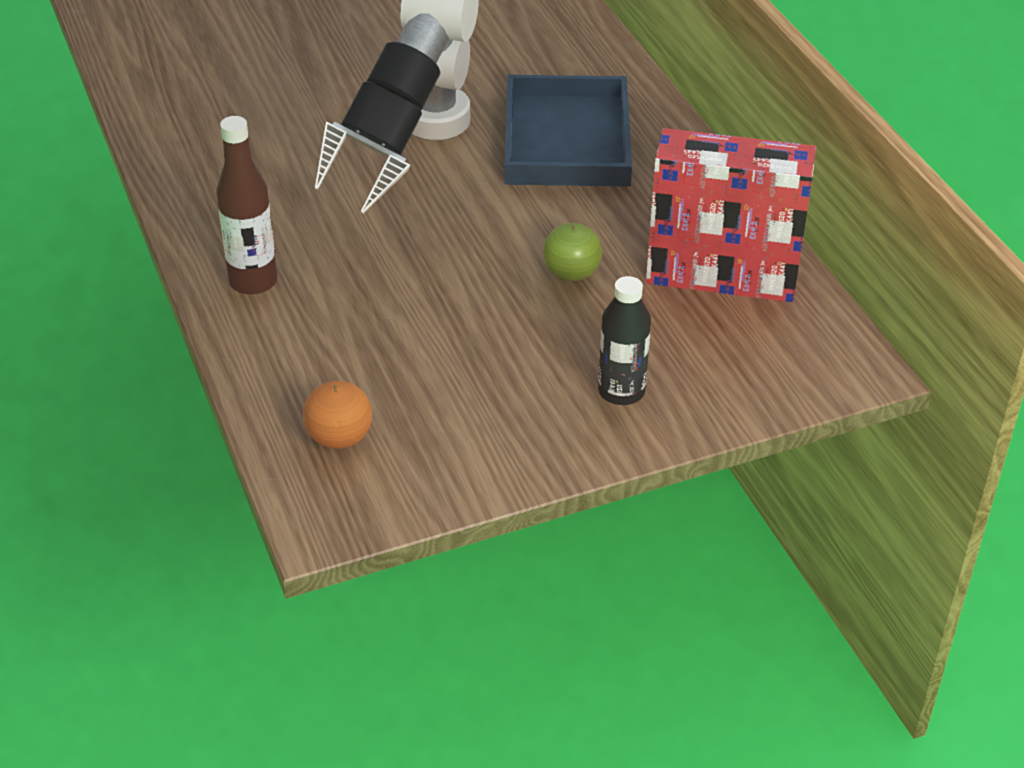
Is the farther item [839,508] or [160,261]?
[839,508]

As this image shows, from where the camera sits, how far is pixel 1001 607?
270.2cm

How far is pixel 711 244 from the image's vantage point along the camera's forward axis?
2.07 m

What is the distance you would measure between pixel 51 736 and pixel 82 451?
58.3cm

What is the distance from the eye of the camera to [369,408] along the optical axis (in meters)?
1.90

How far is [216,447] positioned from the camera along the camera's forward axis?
2.95m

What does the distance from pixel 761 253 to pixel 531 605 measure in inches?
33.44

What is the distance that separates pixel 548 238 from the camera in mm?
2114

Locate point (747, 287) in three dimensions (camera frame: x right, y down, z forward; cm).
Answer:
(28.7, -11.8, 210.8)

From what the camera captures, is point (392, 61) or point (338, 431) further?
point (392, 61)

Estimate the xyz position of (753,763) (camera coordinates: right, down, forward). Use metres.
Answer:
(0.348, 0.546, 2.489)

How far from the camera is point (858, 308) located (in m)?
2.10

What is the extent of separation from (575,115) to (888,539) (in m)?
0.74

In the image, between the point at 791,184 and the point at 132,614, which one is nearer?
the point at 791,184

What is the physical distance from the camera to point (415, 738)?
251.7 cm

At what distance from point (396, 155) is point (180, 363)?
1157 millimetres

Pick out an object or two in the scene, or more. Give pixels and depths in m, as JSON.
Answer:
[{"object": "box", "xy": [729, 214], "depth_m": 2.038}, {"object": "bottle", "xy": [624, 345], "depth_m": 1.915}]

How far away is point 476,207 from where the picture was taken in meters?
2.25
